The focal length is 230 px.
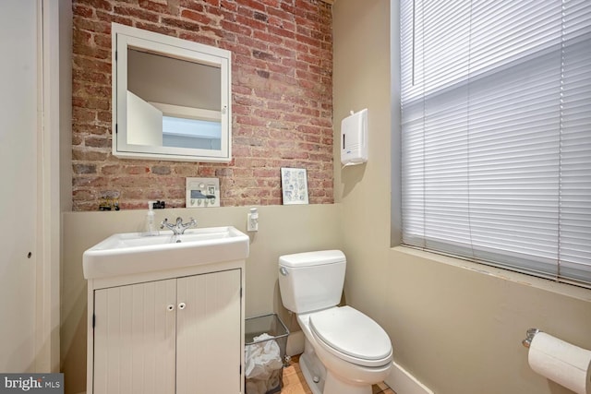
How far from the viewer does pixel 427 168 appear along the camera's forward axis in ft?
4.46

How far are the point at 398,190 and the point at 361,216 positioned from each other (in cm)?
34

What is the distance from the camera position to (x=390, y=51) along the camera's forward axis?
4.79 ft

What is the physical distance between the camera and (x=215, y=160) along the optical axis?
1549 mm

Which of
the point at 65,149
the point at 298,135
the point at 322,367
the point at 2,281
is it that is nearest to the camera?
the point at 2,281

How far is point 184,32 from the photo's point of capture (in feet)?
5.01

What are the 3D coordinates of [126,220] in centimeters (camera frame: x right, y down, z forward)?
(-102, 14, 136)

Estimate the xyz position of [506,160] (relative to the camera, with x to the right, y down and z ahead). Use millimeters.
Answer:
(939, -164, 1006)

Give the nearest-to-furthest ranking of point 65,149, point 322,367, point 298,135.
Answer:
point 65,149, point 322,367, point 298,135

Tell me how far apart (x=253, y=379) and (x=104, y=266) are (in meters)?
1.03

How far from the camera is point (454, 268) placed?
112 centimetres

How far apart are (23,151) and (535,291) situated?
2.27 meters

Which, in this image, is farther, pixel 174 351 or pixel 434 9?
pixel 434 9

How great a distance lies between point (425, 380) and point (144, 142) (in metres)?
2.15

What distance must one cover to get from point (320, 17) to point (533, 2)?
1.51 meters

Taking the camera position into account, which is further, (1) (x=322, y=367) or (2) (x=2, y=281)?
(1) (x=322, y=367)

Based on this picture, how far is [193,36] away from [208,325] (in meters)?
1.82

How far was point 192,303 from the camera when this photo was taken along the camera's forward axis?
1117mm

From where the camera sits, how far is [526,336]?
874 millimetres

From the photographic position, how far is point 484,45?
1.07 metres

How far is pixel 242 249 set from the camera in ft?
3.94

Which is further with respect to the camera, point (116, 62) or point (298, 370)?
point (298, 370)

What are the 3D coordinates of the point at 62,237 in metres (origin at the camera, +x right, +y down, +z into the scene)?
(-1.27, 0.22, 1.23)
